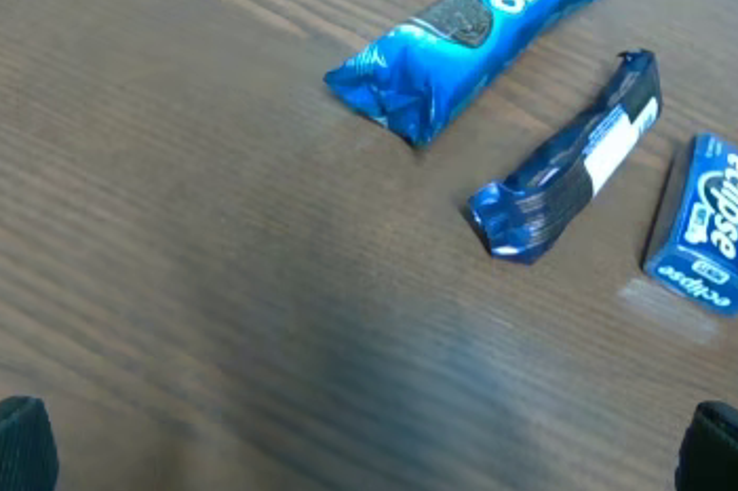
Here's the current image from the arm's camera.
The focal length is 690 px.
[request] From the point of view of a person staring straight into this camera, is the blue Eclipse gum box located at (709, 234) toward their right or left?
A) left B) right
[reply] A
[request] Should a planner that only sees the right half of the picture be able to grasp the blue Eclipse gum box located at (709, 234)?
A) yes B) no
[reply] A
